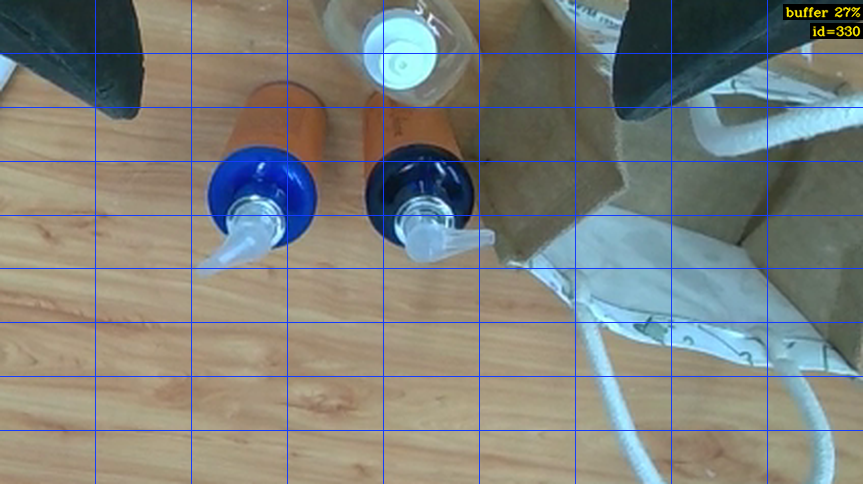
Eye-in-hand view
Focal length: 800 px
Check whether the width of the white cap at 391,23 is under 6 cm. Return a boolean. true
